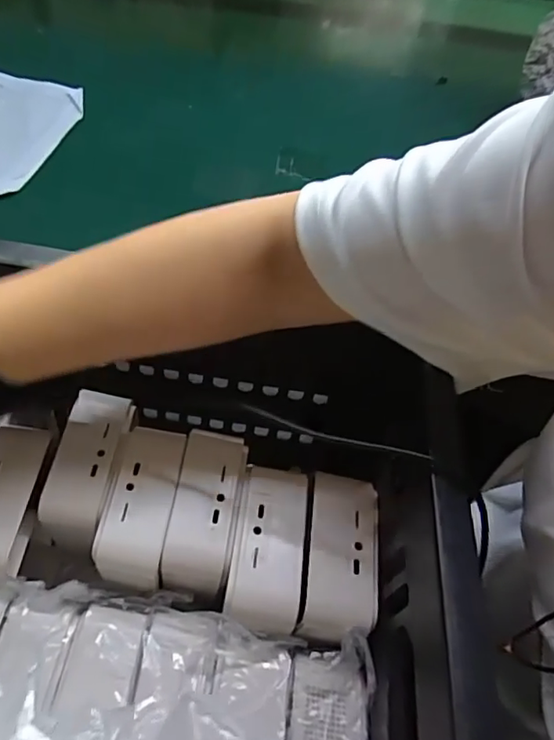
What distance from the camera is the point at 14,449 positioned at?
1.172 ft

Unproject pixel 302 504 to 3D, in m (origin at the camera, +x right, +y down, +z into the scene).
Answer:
(0.014, 0.085, 0.354)

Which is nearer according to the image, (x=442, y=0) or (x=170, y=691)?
(x=170, y=691)

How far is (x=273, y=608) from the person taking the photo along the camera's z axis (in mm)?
322

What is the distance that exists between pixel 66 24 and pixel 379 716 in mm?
856

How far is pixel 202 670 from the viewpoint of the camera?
1.065 ft

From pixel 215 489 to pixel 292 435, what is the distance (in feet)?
0.407

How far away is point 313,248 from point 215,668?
247 mm

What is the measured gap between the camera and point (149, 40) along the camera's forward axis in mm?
760

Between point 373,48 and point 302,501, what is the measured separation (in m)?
0.869

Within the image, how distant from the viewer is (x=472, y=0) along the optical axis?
96.7 cm

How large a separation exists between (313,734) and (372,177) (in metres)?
0.294

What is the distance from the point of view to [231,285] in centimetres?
28.4

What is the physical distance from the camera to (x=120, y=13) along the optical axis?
2.483ft

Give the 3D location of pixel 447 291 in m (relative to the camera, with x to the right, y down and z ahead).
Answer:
(0.078, -0.037, 0.262)

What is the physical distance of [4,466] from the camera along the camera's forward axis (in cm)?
35.0

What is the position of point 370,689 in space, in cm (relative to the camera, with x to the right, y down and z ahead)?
(5.0, 17.8, 32.0)

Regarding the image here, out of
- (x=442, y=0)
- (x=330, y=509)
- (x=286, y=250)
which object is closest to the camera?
(x=286, y=250)

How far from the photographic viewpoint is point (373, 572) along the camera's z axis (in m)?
0.340

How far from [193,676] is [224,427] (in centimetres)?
19.4

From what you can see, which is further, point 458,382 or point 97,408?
point 97,408

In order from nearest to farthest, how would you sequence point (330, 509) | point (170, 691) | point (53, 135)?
point (170, 691) < point (330, 509) < point (53, 135)

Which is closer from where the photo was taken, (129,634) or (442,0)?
(129,634)
